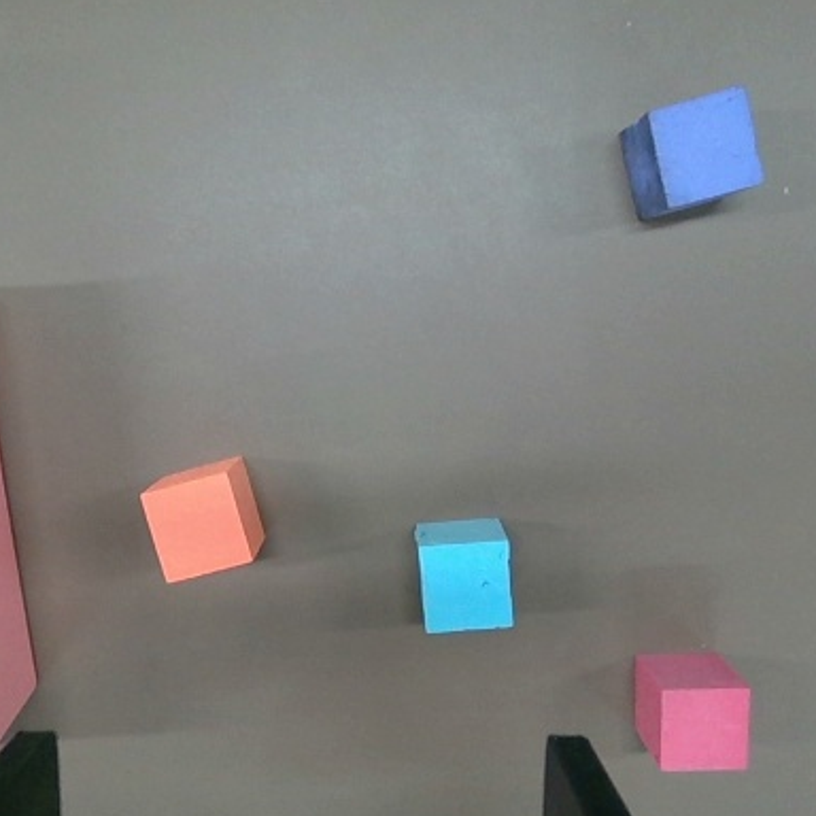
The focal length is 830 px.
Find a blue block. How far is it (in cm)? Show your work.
Position in the image: (693, 147)
Edges: (627, 172), (753, 135)
Size in pixels = √((753 − 627)² + (172 − 135)²) = 131 px
Real size ≈ 7.6 cm
Depth = focal length × real size ÷ size in pixels = 830 × 7.6 ÷ 131 = 48.2 cm
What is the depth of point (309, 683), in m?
0.61
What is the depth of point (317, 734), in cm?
61.6
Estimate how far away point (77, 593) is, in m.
0.60
